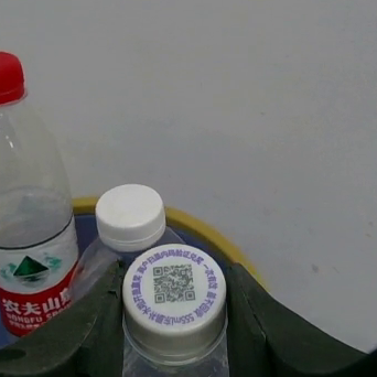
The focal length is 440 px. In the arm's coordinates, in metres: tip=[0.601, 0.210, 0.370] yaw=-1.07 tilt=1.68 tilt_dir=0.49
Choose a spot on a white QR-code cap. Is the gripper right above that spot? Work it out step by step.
White QR-code cap: pixel (174, 290)
Where the gripper would land: (177, 272)
Offset right in the image ≈ 0.000 m
Offset up in the image ≈ -0.021 m
Image right, in the arm's axes = (cos(yaw), sin(yaw)) = (cos(-1.07), sin(-1.07)) = (0.480, -0.877)
Image up, in the arm's axes = (-sin(yaw), cos(yaw)) = (0.877, 0.480)
Move = offset right * image right + offset up * image up = 0.000 * (0.480, -0.877) + (-0.021) * (0.877, 0.480) = (-0.018, -0.010) m
Target = tip + move = (0.601, 0.210) + (-0.018, -0.010) = (0.583, 0.200) m
Distance to move = sqrt((-0.018)^2 + (-0.010)^2) = 0.021 m
Lined up (within 0.02 m)? 0.021 >= 0.02, so no
